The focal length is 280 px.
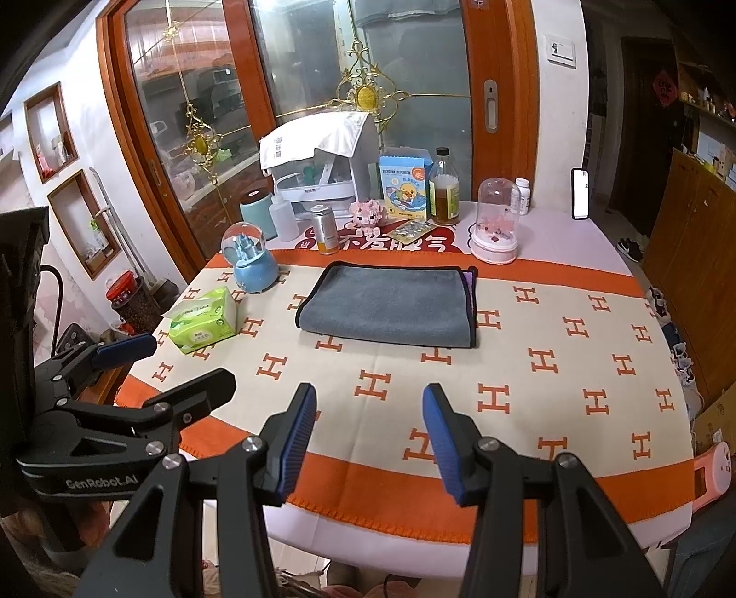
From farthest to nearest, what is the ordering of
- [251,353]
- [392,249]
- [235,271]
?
[392,249] > [235,271] > [251,353]

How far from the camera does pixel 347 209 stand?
2.485ft

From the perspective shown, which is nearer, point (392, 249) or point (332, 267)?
point (332, 267)

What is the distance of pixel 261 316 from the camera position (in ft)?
1.750

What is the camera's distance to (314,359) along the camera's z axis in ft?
1.456

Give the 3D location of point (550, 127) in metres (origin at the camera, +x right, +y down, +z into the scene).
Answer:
(0.504, -0.524, 0.526)

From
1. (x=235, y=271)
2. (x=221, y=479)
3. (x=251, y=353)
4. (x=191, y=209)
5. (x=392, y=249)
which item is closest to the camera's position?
(x=221, y=479)

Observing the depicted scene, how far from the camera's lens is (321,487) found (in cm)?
30.2

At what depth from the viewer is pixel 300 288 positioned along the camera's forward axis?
575 millimetres

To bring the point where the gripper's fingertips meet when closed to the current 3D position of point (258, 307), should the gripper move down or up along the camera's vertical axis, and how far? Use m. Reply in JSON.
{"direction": "up", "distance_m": 0.055}

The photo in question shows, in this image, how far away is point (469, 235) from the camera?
0.639 metres

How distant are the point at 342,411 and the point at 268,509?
17.5 centimetres

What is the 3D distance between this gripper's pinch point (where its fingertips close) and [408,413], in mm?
255

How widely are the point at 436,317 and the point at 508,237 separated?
0.254 meters

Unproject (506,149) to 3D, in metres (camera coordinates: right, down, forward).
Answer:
(0.395, -0.479, 0.635)

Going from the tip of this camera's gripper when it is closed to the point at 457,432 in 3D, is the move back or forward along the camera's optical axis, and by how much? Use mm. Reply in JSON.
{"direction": "back", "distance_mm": 39}

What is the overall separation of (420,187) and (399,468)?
61.0cm

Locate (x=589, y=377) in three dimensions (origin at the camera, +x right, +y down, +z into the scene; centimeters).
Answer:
(34.6, 9.6, 33.7)

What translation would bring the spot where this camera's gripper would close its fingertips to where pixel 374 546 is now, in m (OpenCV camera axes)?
(0.005, 0.227, 0.114)

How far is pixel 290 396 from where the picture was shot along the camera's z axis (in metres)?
0.401

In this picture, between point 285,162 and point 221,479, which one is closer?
point 221,479

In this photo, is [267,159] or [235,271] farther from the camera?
[267,159]

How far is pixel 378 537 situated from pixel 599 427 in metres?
0.336

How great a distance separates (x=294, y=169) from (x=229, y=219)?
23.21 inches

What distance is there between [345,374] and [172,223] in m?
1.349

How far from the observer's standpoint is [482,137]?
0.636 meters

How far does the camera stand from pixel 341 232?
0.714 metres
